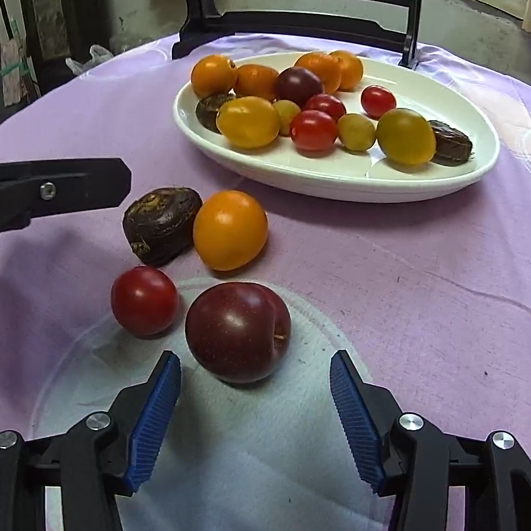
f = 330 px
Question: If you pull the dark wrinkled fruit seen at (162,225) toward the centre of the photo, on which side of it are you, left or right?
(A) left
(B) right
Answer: B

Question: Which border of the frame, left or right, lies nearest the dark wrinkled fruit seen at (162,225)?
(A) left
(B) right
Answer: A

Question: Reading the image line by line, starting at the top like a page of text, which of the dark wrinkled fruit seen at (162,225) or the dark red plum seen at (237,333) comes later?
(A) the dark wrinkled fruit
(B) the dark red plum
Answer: B

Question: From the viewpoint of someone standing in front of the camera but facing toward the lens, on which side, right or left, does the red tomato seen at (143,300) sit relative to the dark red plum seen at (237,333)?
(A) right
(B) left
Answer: A

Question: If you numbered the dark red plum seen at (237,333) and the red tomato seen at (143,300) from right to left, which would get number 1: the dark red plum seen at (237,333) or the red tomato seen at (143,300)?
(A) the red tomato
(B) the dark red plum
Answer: B

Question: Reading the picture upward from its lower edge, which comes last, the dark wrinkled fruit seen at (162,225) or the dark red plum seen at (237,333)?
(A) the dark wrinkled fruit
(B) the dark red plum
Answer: A

